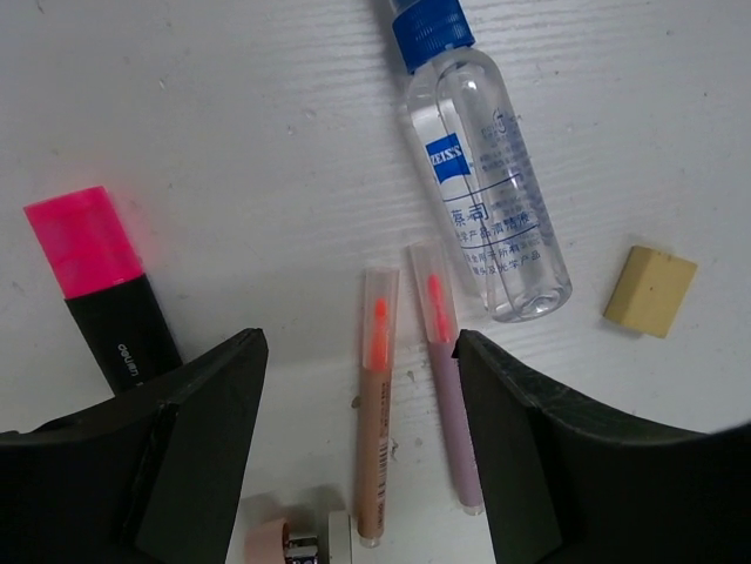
Operator: Knock the tan eraser into the orange pen located at 374,469: which way does the orange pen located at 374,469 go on camera, left or right?
Robot: left
Operator: Reading the image from its right edge, does the orange pen located at 374,469 come later than the tan eraser?
Robot: yes
